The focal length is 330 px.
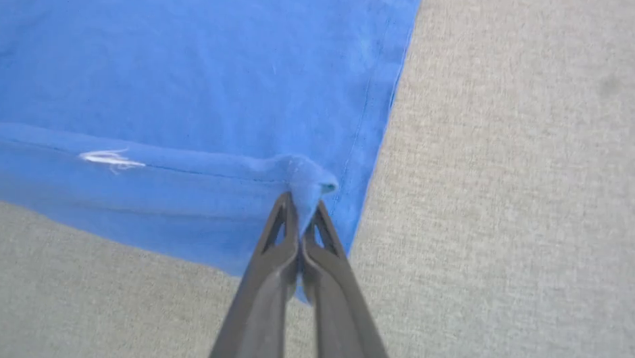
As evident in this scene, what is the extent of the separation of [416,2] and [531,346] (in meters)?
0.24

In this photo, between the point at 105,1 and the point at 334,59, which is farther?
the point at 105,1

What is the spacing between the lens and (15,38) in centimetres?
26.2

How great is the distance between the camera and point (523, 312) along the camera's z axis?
0.18 meters

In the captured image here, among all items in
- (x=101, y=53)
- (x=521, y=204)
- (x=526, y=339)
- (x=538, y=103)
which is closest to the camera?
(x=526, y=339)

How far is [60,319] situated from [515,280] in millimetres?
272

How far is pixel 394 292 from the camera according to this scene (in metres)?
0.19

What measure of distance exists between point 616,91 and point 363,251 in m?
0.20

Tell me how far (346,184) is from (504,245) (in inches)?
3.57

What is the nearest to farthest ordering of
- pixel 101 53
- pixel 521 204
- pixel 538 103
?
1. pixel 521 204
2. pixel 538 103
3. pixel 101 53

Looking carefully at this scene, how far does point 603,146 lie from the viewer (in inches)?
8.28

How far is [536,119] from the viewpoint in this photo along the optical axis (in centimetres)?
21.8

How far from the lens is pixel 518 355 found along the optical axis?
175mm

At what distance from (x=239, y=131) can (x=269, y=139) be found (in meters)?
0.02

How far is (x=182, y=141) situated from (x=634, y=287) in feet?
0.91

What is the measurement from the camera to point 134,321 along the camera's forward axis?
0.19 m

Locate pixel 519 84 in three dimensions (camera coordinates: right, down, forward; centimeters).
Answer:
(13.1, -6.1, 22.8)

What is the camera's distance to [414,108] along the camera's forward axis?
224mm

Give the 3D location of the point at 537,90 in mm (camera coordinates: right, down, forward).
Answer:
(142, -57, 225)

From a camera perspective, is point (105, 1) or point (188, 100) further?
point (105, 1)

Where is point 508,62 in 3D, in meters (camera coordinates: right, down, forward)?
(0.129, -0.079, 0.235)

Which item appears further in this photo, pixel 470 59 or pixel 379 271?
pixel 470 59

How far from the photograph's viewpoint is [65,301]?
20.1cm
